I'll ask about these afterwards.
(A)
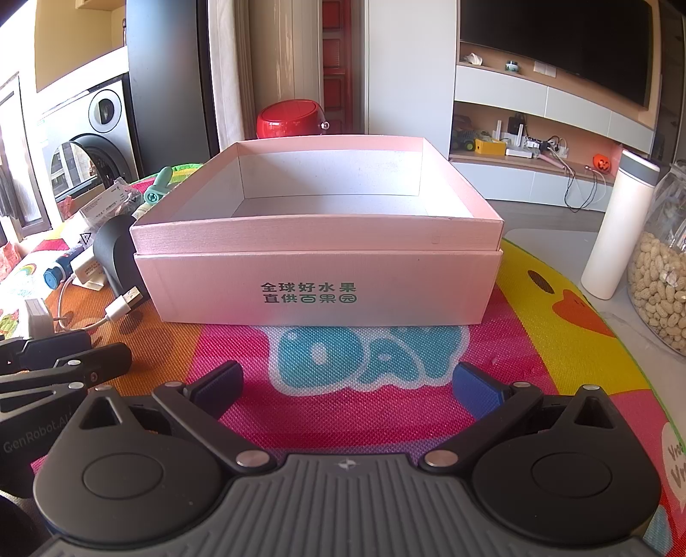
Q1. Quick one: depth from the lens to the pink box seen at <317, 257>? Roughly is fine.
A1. 153 mm

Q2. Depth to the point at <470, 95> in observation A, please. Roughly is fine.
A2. 1351 mm

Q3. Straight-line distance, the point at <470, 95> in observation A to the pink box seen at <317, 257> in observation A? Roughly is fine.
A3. 1686 mm

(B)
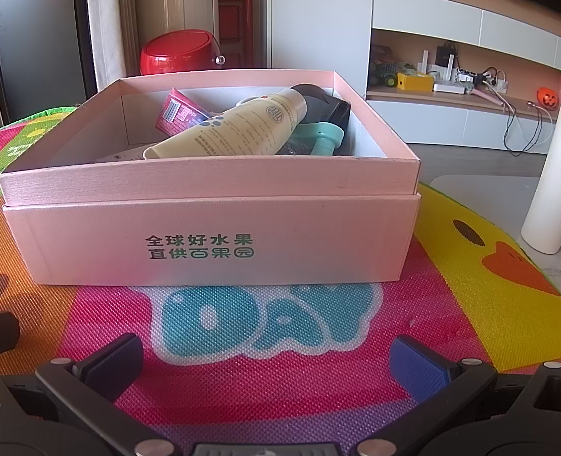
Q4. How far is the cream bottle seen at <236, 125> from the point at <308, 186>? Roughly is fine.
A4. 70 mm

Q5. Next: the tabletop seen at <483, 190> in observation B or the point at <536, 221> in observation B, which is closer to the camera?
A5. the point at <536, 221> in observation B

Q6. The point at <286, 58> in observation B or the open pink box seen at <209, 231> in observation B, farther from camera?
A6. the point at <286, 58> in observation B

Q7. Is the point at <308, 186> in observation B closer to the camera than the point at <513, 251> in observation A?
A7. yes

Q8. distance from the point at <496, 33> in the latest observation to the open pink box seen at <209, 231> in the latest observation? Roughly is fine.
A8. 2036 mm

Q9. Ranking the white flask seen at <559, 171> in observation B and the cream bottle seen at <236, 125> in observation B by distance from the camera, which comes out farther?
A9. the white flask

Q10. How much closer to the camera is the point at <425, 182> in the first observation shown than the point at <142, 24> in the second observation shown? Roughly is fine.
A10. 904 mm

